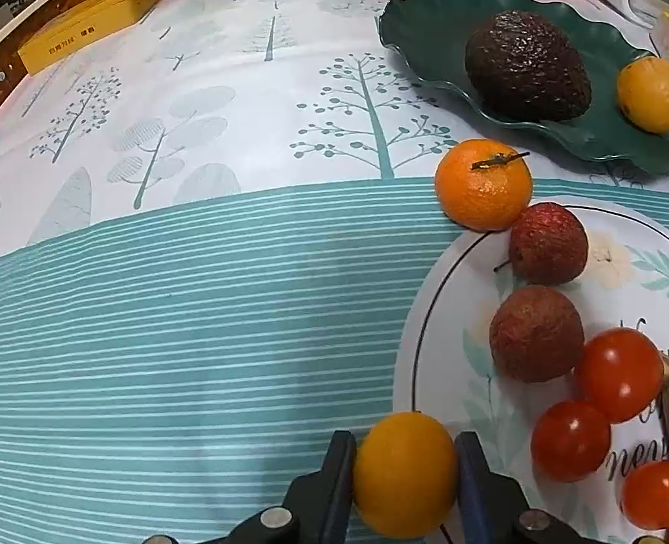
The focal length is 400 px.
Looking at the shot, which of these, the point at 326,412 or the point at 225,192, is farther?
the point at 225,192

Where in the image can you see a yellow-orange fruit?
(404, 488)

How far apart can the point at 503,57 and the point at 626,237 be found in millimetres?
107

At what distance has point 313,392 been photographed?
0.13m

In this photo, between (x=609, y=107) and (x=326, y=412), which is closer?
(x=326, y=412)

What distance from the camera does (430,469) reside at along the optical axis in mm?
93

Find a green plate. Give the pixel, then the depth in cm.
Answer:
[434,29], 24.6 cm

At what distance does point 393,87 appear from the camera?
0.22 meters

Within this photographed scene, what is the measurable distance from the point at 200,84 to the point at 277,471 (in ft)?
0.81

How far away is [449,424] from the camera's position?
122 mm

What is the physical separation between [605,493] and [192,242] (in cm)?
19.7

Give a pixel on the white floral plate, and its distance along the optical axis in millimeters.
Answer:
[659,268], 147 millimeters

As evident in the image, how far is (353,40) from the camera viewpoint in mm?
261

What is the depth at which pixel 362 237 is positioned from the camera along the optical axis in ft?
0.54

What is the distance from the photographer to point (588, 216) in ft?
0.54

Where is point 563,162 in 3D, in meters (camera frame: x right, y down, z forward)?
(0.118, -0.064, 0.183)

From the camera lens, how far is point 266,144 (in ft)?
0.66

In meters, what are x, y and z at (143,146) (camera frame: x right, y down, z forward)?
(-0.117, -0.080, 0.216)

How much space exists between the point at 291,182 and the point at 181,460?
0.13 m

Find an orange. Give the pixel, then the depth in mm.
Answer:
(652, 94), 168 mm

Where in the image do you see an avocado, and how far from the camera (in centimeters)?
(523, 75), 15.9 centimeters
